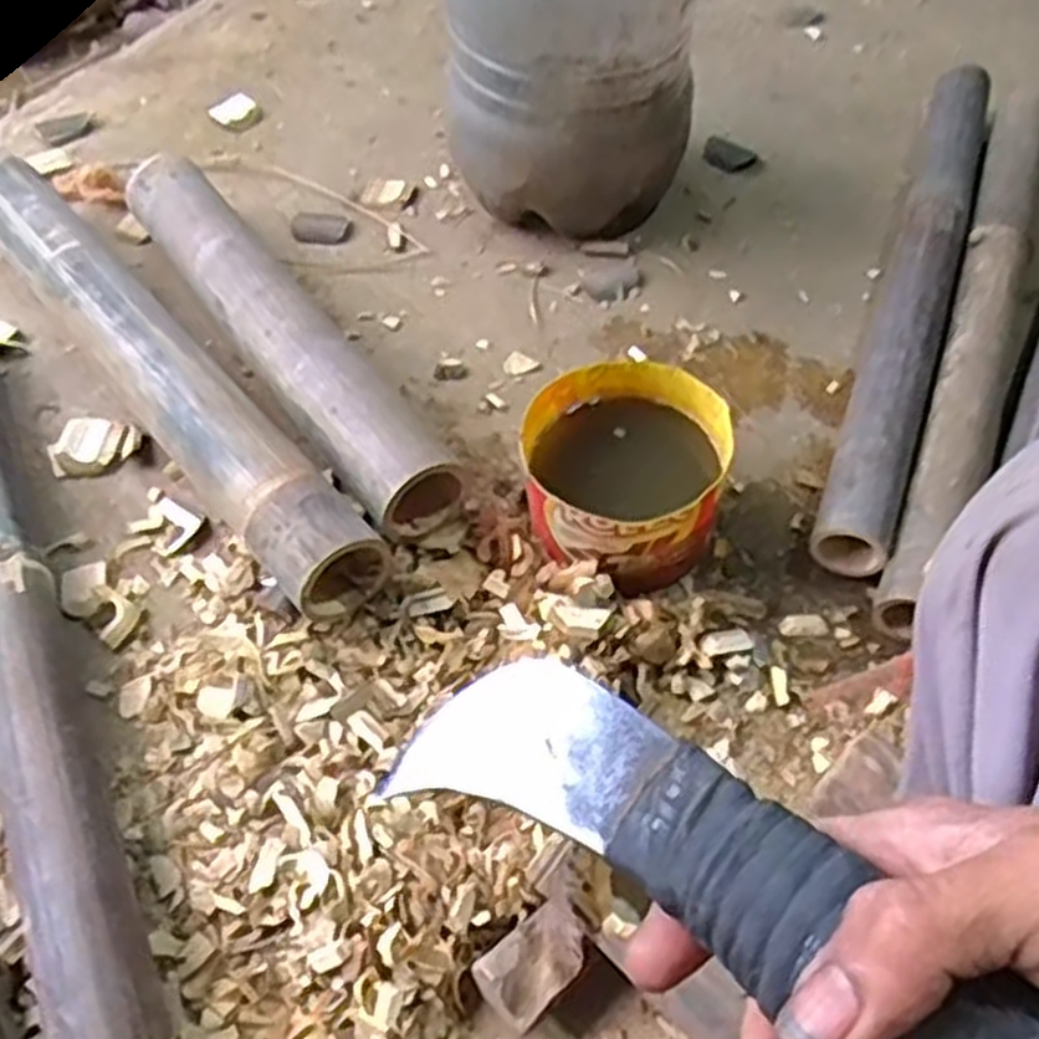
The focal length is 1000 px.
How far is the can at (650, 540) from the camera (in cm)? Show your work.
Opposite edges: (626, 359), (626, 590)
Real span ~ 17.8 cm
Span in the image = 590 - 359 = 231 px
Distance from the camera = focal length * real span / span in the image = 1000 * 17.8 / 231 = 77.1 cm
